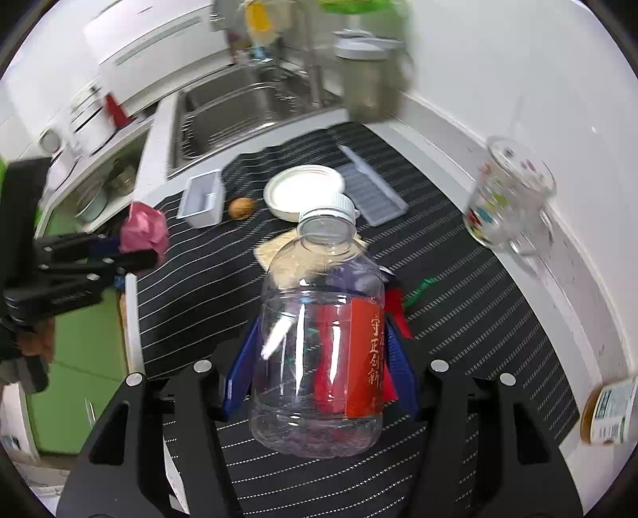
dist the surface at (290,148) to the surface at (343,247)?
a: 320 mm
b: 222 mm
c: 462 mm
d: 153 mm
a

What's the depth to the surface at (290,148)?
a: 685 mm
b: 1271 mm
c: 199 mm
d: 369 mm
d

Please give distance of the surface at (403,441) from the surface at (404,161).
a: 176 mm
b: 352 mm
b

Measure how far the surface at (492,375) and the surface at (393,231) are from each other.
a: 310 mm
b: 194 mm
b

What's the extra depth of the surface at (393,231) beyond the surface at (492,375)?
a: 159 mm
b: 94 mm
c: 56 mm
b

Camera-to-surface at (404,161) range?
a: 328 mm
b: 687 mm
a

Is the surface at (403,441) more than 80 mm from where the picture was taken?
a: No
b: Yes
b

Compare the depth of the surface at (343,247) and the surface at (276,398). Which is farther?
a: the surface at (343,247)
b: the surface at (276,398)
a

